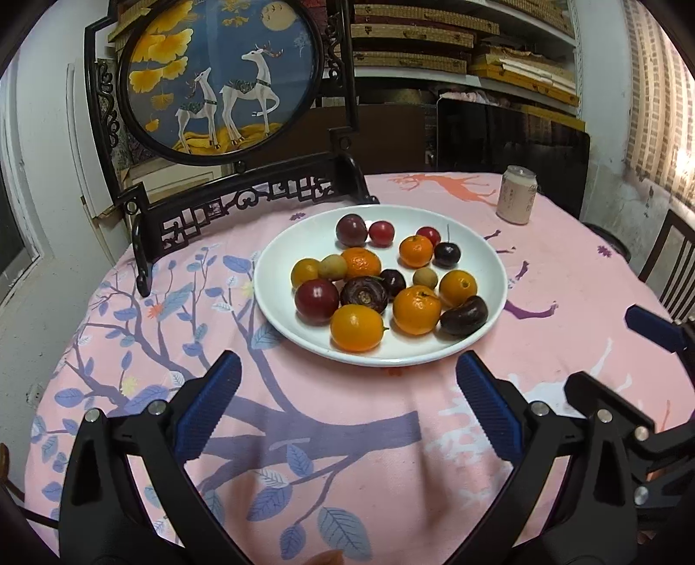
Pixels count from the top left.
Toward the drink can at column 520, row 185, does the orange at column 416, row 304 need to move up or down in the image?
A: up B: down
A
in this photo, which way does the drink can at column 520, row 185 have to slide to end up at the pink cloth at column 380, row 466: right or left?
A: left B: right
A
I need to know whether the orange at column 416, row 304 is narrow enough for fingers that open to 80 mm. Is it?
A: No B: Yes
B
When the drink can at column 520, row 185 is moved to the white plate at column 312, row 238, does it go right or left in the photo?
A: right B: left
B
